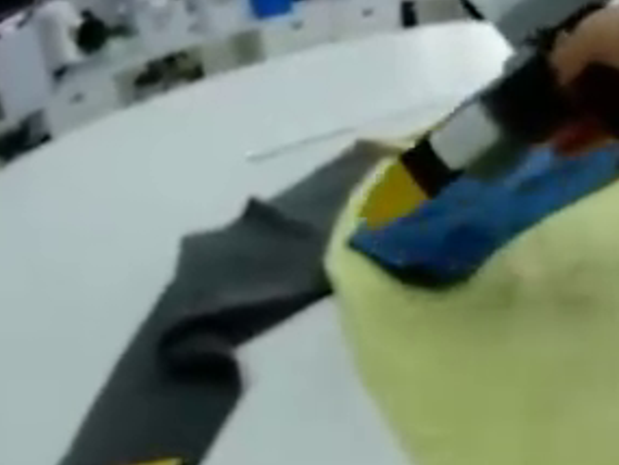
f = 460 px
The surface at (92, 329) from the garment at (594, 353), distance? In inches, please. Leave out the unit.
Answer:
13
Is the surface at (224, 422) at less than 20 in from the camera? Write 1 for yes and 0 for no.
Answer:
1
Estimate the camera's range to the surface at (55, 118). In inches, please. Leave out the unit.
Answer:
78
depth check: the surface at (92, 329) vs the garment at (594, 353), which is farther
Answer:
surface at (92, 329)
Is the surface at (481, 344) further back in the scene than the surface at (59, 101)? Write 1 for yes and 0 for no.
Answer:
0
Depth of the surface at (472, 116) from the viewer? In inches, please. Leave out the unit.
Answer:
8
